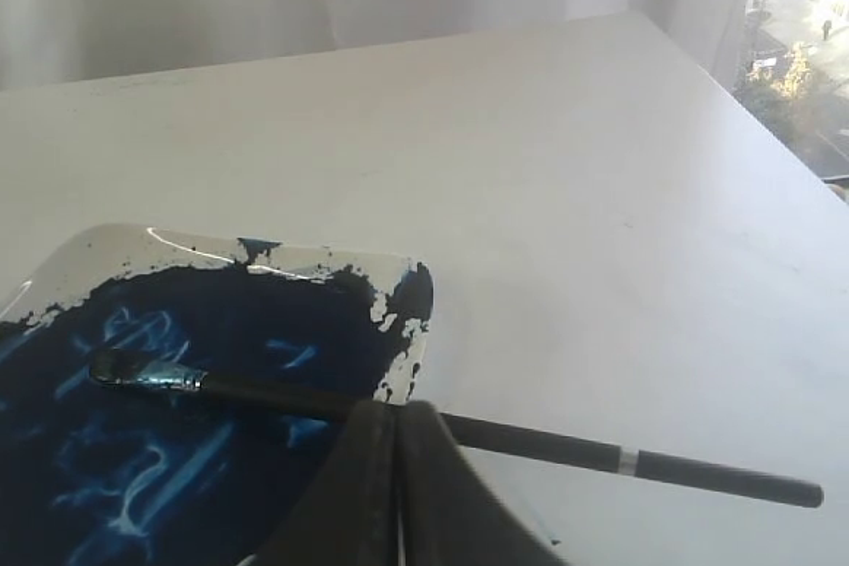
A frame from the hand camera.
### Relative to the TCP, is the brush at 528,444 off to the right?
Yep

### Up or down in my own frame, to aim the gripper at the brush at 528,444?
down

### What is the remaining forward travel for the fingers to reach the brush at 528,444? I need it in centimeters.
15.6

